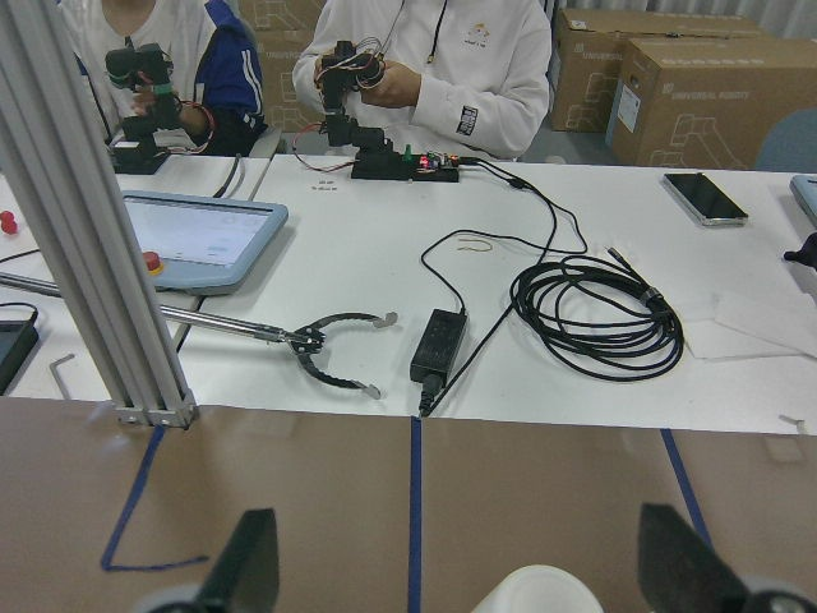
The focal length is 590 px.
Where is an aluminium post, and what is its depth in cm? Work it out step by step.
Pixel: (91, 254)
Edge pixels: (32, 234), (123, 203)
Size in the image = sqrt((123 - 32)**2 + (234 - 203)**2) = 96 px
Real size ~ 6.6 cm
Distance from the camera = focal length * real size / size in the image = 590 * 6.6 / 96 = 40.6 cm
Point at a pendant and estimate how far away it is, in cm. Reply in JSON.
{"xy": [192, 236], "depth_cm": 88.1}
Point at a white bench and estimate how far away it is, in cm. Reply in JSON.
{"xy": [538, 254], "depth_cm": 91.0}
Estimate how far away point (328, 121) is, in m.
1.052
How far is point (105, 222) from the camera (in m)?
0.412
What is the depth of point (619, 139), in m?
2.687
